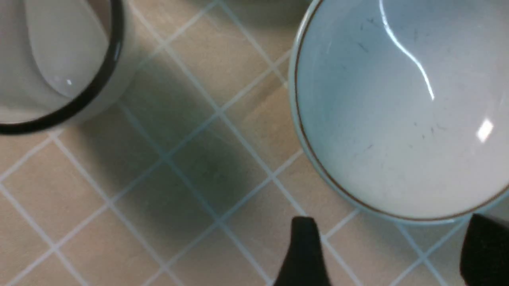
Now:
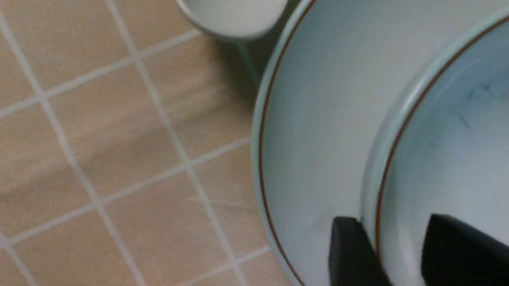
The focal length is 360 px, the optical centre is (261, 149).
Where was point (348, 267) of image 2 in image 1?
on the gripper
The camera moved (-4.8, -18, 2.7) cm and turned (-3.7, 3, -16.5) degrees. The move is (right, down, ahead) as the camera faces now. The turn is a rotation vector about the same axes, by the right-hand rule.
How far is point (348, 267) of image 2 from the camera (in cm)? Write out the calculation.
Same point in image 1: it moves with the camera, so can't triangulate
Estimated depth ≈ 9.2 cm
